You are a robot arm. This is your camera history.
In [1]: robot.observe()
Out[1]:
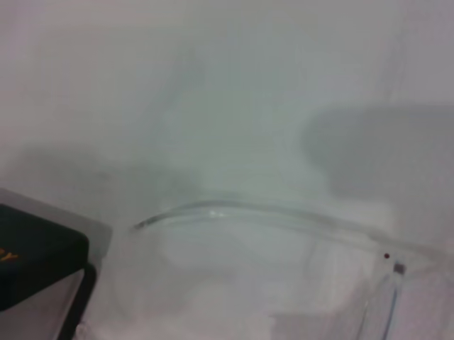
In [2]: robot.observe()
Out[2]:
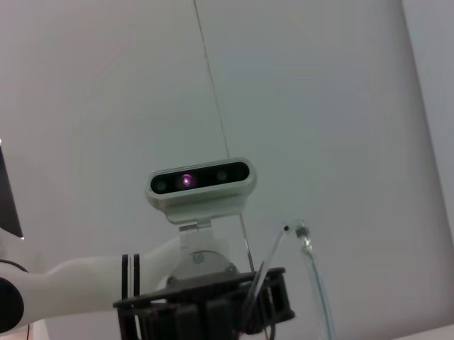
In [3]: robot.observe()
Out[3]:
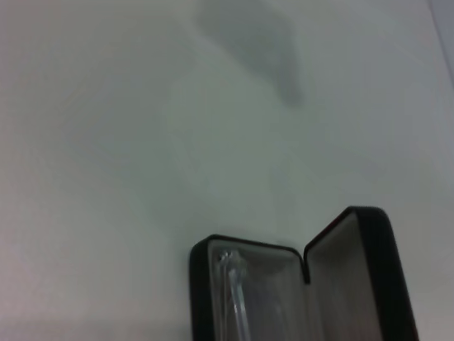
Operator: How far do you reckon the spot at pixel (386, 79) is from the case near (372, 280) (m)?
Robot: 0.287 meters
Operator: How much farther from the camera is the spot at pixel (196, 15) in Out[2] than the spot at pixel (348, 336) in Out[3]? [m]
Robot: 0.540 meters
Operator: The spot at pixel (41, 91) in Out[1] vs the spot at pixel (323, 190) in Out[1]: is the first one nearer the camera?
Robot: No
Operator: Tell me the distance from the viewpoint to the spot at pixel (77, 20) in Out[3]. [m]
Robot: 0.241 meters
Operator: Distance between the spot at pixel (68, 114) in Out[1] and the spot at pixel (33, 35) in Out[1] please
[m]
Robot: 0.073 meters
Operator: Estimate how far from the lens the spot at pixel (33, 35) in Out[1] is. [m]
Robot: 0.312 meters
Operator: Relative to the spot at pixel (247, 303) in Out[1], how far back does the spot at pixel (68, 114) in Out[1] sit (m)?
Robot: 0.055 meters
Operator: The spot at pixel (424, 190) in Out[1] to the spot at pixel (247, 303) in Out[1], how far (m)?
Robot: 0.114 meters
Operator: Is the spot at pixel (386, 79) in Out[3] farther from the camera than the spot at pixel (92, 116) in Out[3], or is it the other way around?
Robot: The spot at pixel (386, 79) in Out[3]
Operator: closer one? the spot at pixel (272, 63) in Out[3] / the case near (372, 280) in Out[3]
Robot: The case near (372, 280) in Out[3]
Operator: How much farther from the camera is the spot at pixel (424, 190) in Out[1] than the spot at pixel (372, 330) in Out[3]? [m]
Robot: 0.037 meters
